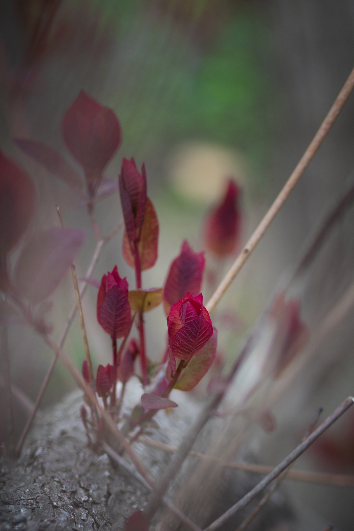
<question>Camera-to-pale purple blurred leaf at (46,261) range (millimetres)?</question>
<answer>around 181 millimeters</answer>
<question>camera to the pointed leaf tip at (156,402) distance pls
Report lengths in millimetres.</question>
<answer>around 172 millimeters</answer>
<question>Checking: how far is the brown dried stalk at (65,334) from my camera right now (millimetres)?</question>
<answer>around 213 millimeters</answer>
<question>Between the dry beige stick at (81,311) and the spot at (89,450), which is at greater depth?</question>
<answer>the spot at (89,450)</answer>
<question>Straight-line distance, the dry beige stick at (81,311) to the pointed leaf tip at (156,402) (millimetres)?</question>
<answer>around 59 millimeters</answer>
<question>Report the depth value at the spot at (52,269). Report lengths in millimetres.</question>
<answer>around 182 millimeters</answer>
